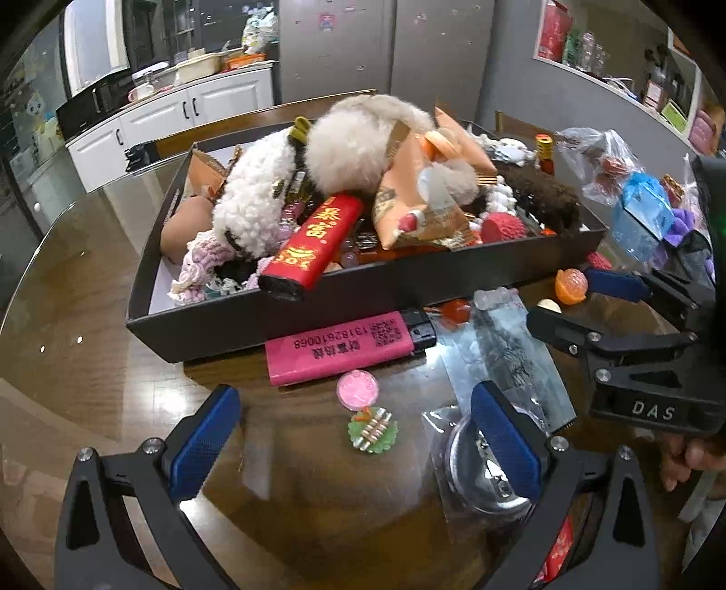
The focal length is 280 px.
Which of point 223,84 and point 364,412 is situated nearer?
point 364,412

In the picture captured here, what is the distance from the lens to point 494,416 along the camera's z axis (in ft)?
0.283

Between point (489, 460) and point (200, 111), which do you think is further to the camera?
point (200, 111)

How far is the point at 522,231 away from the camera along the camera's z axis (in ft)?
0.423

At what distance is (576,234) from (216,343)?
0.713 feet

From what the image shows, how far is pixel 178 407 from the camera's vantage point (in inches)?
4.41

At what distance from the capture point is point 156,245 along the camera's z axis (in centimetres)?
12.7

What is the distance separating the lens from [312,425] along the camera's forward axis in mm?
113

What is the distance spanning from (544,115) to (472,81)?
1.261 ft

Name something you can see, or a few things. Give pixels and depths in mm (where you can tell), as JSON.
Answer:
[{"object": "blue packet", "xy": [644, 213]}, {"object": "green sweet", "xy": [373, 429], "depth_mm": 104}, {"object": "black tray", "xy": [254, 320], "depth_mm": 111}, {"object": "pink sweet", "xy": [357, 387], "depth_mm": 118}, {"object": "bagged metal disc", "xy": [481, 472], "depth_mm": 94}, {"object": "picture card", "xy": [517, 358], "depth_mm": 135}]

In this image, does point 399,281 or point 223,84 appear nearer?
point 399,281

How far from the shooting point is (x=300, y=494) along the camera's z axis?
94 mm

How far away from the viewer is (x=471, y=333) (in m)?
0.144

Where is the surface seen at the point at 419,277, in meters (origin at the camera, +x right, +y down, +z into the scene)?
(0.028, -0.012, 0.120)

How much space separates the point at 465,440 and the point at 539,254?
113 millimetres

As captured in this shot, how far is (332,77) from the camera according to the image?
2.687ft

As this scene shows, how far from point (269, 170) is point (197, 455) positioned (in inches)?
4.88

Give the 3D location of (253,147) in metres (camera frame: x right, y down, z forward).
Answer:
(-0.057, -0.087, 0.130)
